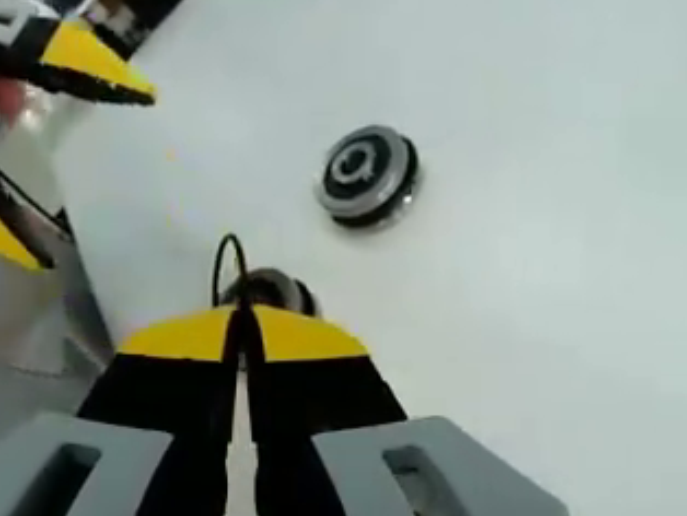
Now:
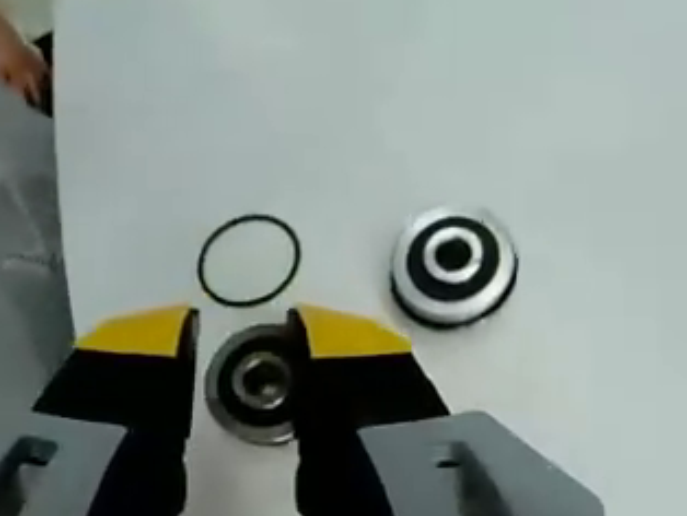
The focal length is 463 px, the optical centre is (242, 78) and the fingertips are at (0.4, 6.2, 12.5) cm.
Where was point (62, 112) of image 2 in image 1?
[81, 229]
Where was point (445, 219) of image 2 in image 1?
[345, 144]
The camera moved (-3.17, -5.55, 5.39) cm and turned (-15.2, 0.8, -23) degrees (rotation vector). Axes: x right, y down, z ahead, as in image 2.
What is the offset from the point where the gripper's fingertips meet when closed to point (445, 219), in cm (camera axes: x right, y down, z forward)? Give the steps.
Match in image 1: (345, 144)
Lens distortion: too large to triangulate
Depth ≈ 14.0 cm
Right of the camera ≈ 6.8 cm
Down from the camera ≈ 4.8 cm
Offset = (right, down, depth) − fingertips = (6.8, 4.8, 14.0) − (0.4, 6.2, 12.5) = (6.4, -1.4, 1.5) cm
Between the fingers? no
